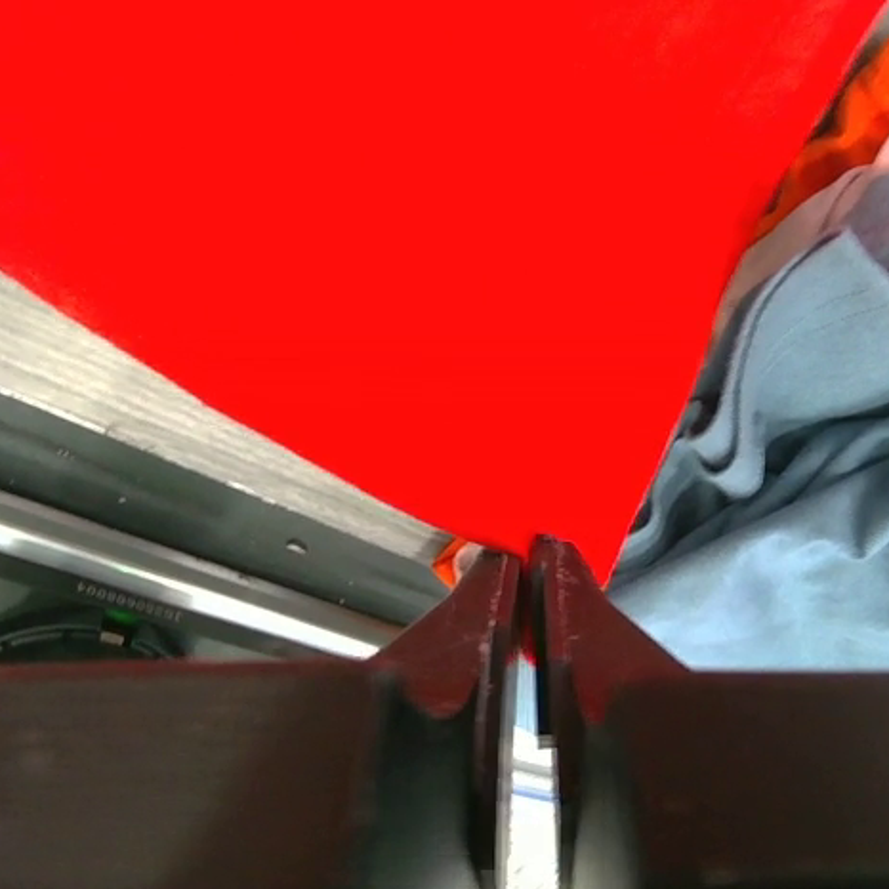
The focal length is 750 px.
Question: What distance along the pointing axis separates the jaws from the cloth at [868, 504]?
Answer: Roughly 0.039 m.

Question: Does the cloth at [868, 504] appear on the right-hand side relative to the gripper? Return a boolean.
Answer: True

